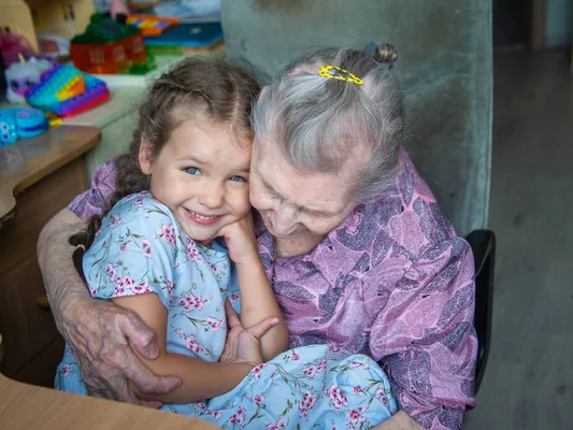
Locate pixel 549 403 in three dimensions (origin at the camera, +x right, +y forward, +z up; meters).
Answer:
(0.87, 2.49, -0.63)

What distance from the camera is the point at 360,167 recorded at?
132cm

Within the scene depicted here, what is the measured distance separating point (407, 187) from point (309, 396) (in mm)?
446

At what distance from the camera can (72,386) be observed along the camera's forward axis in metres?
1.47

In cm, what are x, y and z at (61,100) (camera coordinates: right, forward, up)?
(-66, 220, 34)

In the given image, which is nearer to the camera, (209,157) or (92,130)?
(209,157)

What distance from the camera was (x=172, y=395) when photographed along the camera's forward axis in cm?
134

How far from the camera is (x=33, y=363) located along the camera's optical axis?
2013 millimetres

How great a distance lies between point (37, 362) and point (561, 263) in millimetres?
2210

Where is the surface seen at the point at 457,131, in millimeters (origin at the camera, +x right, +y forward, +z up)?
(395, 1737, 193)

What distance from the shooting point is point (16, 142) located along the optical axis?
6.74 ft

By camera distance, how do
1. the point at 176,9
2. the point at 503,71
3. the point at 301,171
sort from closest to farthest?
the point at 301,171 < the point at 176,9 < the point at 503,71

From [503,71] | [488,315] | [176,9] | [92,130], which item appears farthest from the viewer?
[503,71]

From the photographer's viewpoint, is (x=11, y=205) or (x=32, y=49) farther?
(x=32, y=49)

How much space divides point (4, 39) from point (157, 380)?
1661 mm

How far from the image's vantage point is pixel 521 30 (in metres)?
5.71

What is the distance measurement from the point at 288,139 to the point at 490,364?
172 cm

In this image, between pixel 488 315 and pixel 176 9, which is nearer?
pixel 488 315

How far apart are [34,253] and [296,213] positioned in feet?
3.02

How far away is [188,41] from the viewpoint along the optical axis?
2632mm

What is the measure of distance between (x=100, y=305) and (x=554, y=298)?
2.20 m

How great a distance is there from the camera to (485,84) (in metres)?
1.69

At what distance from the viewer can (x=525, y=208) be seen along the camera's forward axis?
3686 mm
